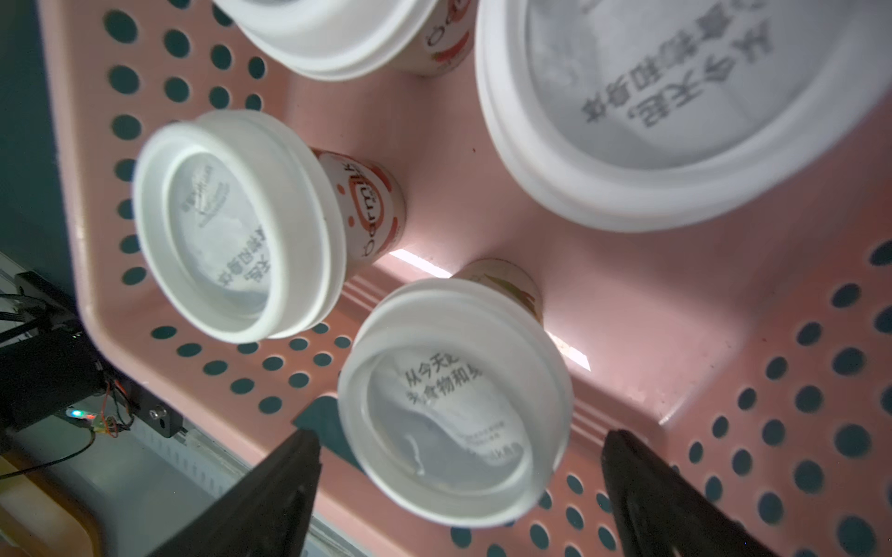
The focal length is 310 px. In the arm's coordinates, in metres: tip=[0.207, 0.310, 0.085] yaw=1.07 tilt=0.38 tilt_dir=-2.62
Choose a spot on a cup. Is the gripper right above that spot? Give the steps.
Cup: at (434, 385)
Going straight down, the gripper lands at: (454, 451)
Error right in the image ≈ -0.005 m
Error up in the image ≈ 0.024 m
Image right, in the arm's axes = (cos(yaw), sin(yaw)) = (cos(1.07), sin(1.07)) = (0.480, 0.877)
Image up, in the arm's axes = (-sin(yaw), cos(yaw)) = (-0.877, 0.480)
Move = error right × image right + error up × image up = -0.005 × (0.480, 0.877) + 0.024 × (-0.877, 0.480) = (-0.023, 0.007) m
New position = tip + move = (0.207, 0.310) + (-0.023, 0.007) = (0.184, 0.317) m
Length of the move = √((-0.023)² + 0.007²) = 0.024 m
Lined up (within 0.02 m)? 0.024 ≥ 0.02, so no
